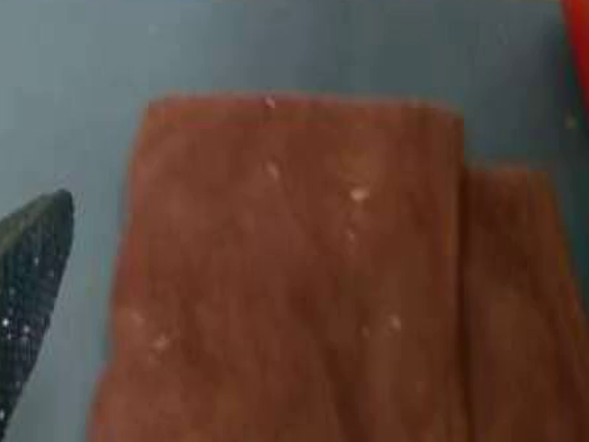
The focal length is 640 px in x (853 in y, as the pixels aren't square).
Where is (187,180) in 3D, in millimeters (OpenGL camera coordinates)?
(-37, 10, -222)

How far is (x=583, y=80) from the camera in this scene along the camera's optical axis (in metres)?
0.272

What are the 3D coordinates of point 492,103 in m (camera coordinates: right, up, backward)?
(0.086, 0.038, -0.277)

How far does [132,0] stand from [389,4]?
0.129 meters

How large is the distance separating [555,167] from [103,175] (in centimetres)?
18.1

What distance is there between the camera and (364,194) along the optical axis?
0.720 feet

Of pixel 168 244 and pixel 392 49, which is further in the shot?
pixel 392 49

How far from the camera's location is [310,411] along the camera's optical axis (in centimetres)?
17.9

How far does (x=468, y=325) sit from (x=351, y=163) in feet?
0.188

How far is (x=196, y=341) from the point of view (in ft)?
0.634

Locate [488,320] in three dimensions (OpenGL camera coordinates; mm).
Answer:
(62, -24, -206)

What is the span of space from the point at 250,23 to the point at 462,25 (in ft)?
0.335

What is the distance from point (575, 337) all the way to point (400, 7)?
15.7 centimetres

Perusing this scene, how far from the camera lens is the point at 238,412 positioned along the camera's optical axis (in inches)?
7.10

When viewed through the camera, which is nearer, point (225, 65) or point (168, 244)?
point (168, 244)

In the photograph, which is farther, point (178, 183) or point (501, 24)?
point (501, 24)

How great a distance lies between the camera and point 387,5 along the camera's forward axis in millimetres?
315

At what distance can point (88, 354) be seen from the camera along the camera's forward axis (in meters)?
0.212

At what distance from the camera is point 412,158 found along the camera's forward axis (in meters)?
0.228

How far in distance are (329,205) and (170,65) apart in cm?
11.2

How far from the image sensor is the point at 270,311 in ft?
0.637
